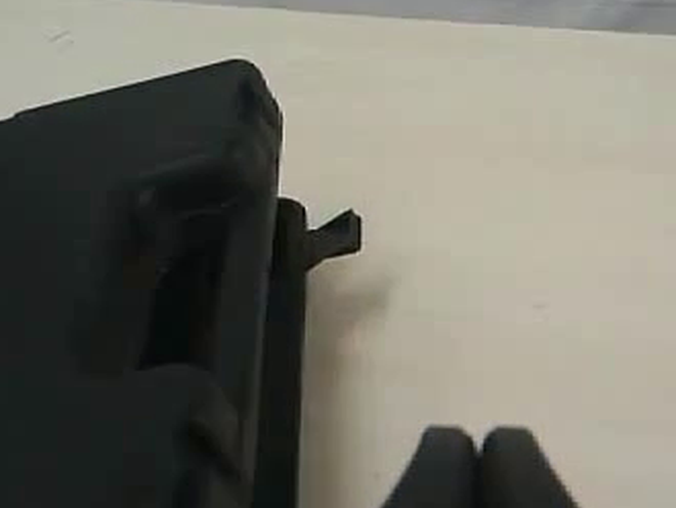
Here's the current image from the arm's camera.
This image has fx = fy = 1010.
Between the small dark latch @ (334,232) and the surface at (78,222), the nearer to the camera turns out to be the surface at (78,222).
The nearer to the camera, of the surface at (484,275) and the surface at (590,402), is the surface at (590,402).
The z-distance from the camera to the surface at (504,310) is 16.6 inches.
As the crow flies, the small dark latch @ (334,232) to the surface at (388,11) is 31.3 inches.
